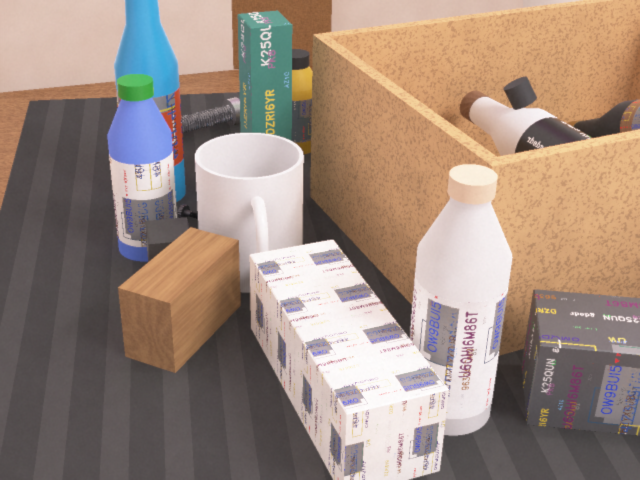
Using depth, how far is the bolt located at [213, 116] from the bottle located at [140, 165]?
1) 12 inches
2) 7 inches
1) 12 inches
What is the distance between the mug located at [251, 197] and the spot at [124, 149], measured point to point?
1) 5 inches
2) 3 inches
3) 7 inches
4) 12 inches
1) 5 inches
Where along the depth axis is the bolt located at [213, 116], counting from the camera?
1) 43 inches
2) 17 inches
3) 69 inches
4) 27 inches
1) 43 inches
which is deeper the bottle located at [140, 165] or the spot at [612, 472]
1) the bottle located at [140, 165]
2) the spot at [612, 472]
1) the bottle located at [140, 165]
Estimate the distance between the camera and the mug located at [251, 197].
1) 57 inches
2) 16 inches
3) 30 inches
3) 30 inches
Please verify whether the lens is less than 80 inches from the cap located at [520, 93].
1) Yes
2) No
1) Yes
